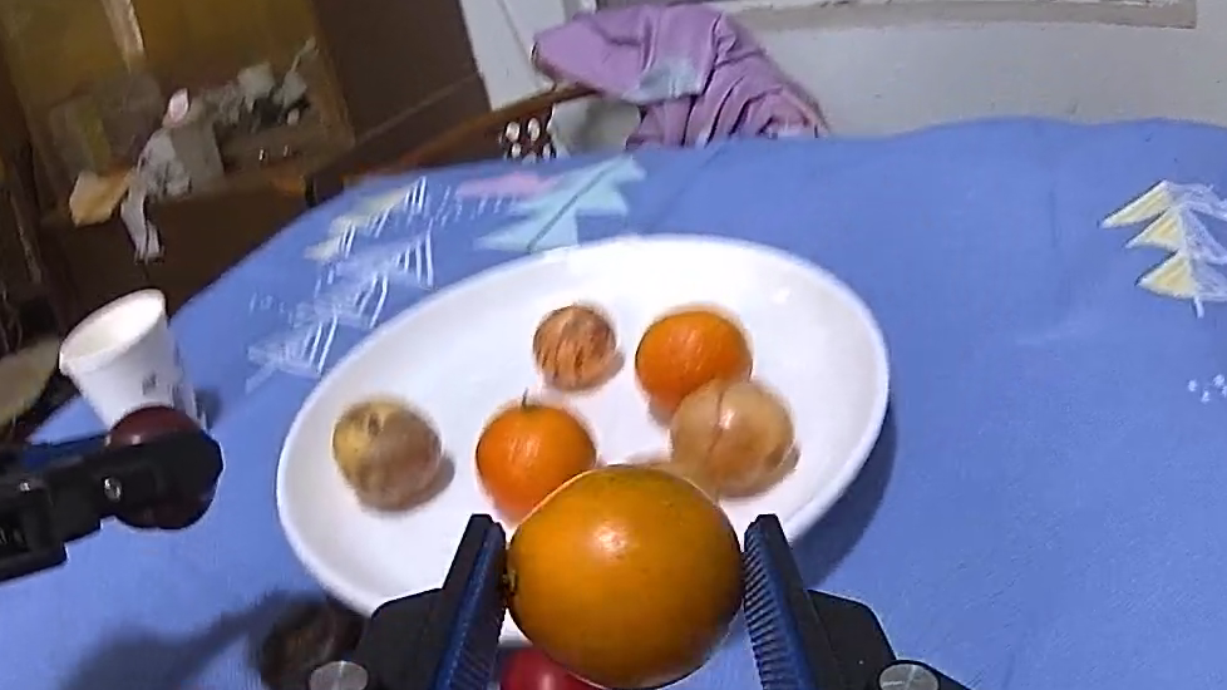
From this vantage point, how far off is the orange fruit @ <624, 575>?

about 10.6 centimeters

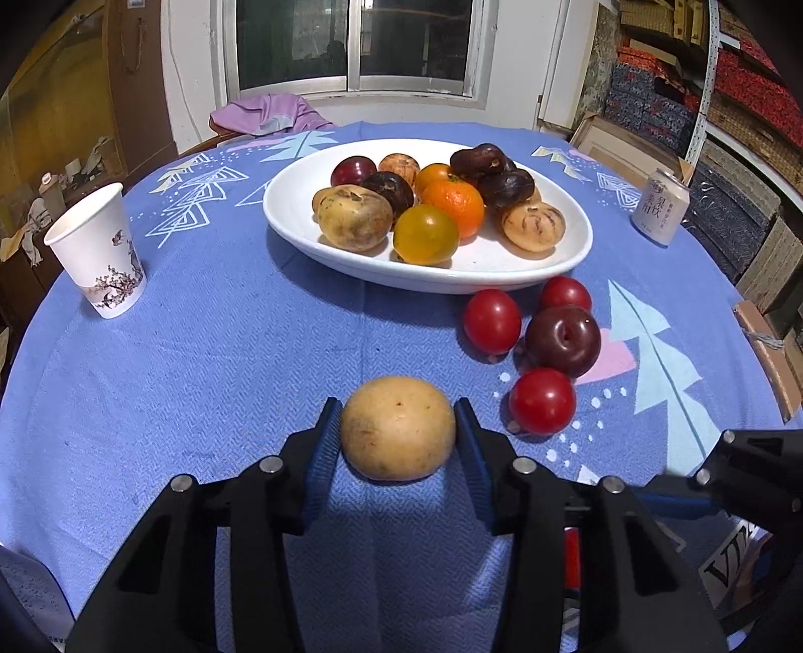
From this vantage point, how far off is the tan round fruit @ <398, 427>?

about 9.9 centimeters

